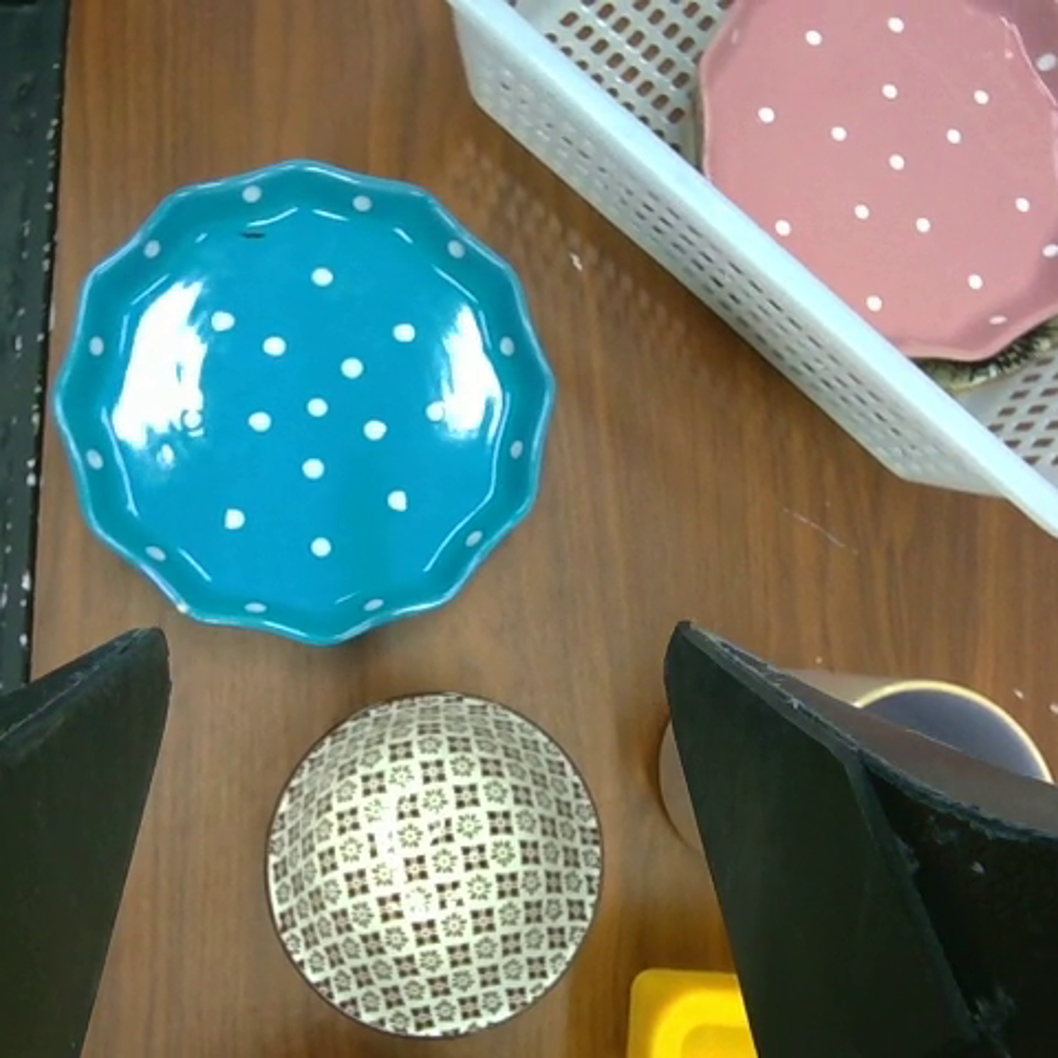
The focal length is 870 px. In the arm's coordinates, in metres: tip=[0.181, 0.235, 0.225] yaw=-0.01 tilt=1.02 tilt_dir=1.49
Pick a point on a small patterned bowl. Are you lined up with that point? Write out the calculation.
Small patterned bowl: pixel (437, 836)
Spot straight below the gripper: (357, 655)
Error right in the image ≈ 0.026 m
Error up in the image ≈ -0.063 m
Image right, in the arm's axes = (cos(yaw), sin(yaw)) = (cos(-0.01), sin(-0.01)) = (1.000, -0.010)
Image up, in the arm's axes = (-sin(yaw), cos(yaw)) = (0.010, 1.000)
Move = error right × image right + error up × image up = 0.026 × (1.000, -0.010) + (-0.063) × (0.010, 1.000) = (0.025, -0.063) m
Goal = tip + move = (0.181, 0.235) + (0.025, -0.063) = (0.206, 0.172) m
Length of the move = √(0.025² + (-0.063)²) = 0.068 m
Lined up (within 0.02 m)? 0.068 ≥ 0.02, so no
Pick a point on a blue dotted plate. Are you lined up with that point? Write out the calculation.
Blue dotted plate: pixel (305, 395)
Spot straight below the gripper: (357, 655)
Error right in the image ≈ -0.024 m
Error up in the image ≈ 0.107 m
Image right, in the arm's axes = (cos(yaw), sin(yaw)) = (cos(-0.01), sin(-0.01)) = (1.000, -0.010)
Image up, in the arm's axes = (-sin(yaw), cos(yaw)) = (0.010, 1.000)
Move = error right × image right + error up × image up = -0.024 × (1.000, -0.010) + 0.107 × (0.010, 1.000) = (-0.023, 0.107) m
Goal = tip + move = (0.181, 0.235) + (-0.023, 0.107) = (0.158, 0.342) m
Length of the move = √((-0.023)² + 0.107²) = 0.109 m
Lined up (within 0.02 m)? 0.109 ≥ 0.02, so no
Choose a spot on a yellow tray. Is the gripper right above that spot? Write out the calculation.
Yellow tray: pixel (686, 1015)
Spot straight below the gripper: (357, 655)
Error right in the image ≈ 0.112 m
Error up in the image ≈ -0.124 m
Image right, in the arm's axes = (cos(yaw), sin(yaw)) = (cos(-0.01), sin(-0.01)) = (1.000, -0.010)
Image up, in the arm's axes = (-sin(yaw), cos(yaw)) = (0.010, 1.000)
Move = error right × image right + error up × image up = 0.112 × (1.000, -0.010) + (-0.124) × (0.010, 1.000) = (0.111, -0.125) m
Goal = tip + move = (0.181, 0.235) + (0.111, -0.125) = (0.292, 0.110) m
Length of the move = √(0.111² + (-0.125)²) = 0.167 m
Lined up (within 0.02 m)? 0.167 ≥ 0.02, so no
